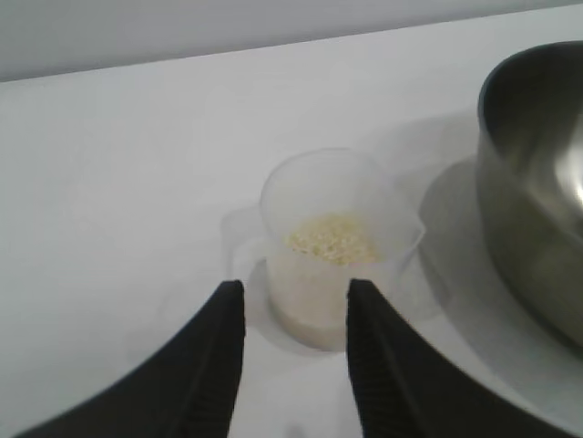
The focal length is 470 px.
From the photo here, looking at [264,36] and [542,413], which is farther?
[264,36]

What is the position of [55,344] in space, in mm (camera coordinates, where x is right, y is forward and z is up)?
(-117, 230, -67)

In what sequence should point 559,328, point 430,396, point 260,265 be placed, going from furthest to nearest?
point 260,265, point 559,328, point 430,396

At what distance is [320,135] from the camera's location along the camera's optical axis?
1.162 ft

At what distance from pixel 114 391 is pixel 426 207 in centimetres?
25.5

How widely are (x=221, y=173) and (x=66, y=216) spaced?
98mm

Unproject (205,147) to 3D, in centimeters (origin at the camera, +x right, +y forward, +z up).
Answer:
(-6.6, 34.0, 4.2)

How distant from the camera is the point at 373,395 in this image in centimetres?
9.5

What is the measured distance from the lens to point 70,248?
271 millimetres

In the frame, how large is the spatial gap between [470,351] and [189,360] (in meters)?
0.187

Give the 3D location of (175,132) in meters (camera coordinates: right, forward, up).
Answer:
(-0.091, 0.351, 0.054)

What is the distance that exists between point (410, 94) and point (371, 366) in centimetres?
33.9

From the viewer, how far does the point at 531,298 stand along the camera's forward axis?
0.714ft

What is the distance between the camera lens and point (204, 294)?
0.251 metres

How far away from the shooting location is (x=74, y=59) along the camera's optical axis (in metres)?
0.412

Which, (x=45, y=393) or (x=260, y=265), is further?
(x=260, y=265)

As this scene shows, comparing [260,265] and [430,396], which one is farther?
[260,265]

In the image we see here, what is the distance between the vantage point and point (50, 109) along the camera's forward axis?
0.365m

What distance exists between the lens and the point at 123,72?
407mm

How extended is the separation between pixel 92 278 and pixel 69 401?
0.219ft

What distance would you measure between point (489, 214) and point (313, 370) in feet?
0.365

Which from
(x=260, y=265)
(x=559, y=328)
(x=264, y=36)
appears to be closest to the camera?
(x=559, y=328)

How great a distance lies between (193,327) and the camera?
95 mm
